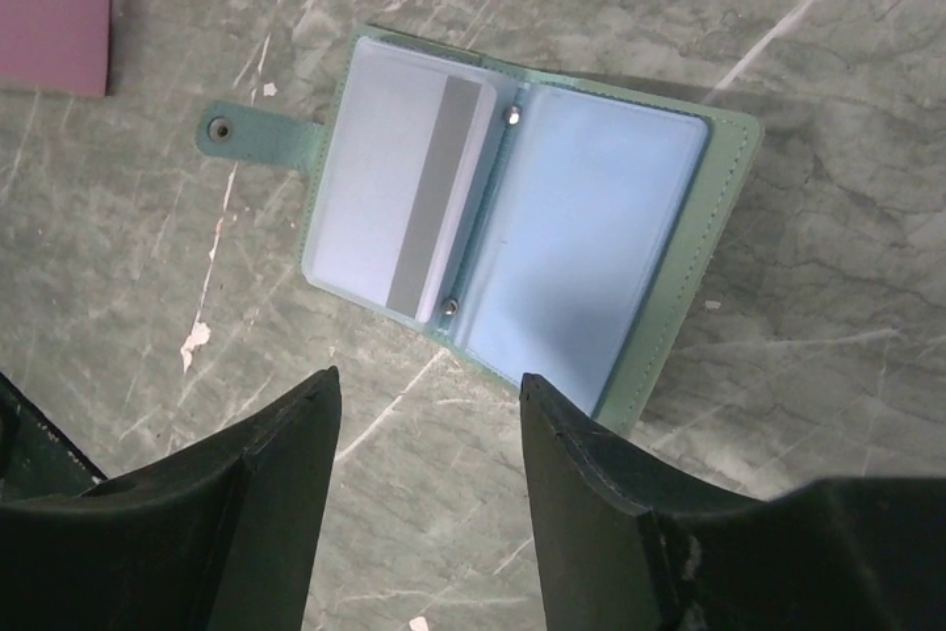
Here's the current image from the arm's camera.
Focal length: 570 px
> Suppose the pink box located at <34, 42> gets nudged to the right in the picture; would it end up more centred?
yes
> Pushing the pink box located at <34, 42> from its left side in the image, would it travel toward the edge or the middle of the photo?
the middle
